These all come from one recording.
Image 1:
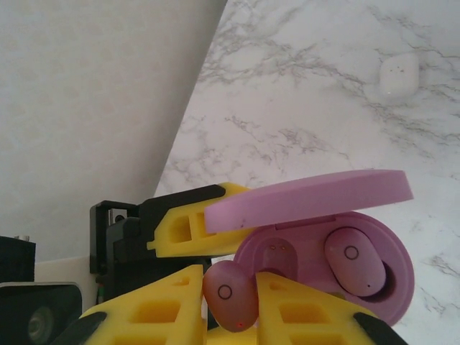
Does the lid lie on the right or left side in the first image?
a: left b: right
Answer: b
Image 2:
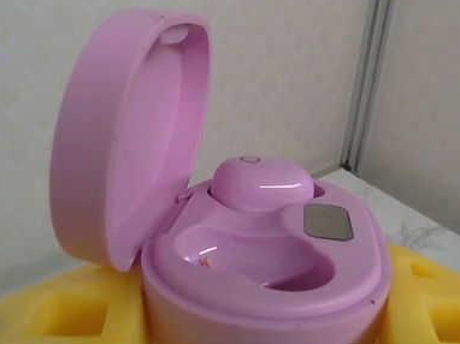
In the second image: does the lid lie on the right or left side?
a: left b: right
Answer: a
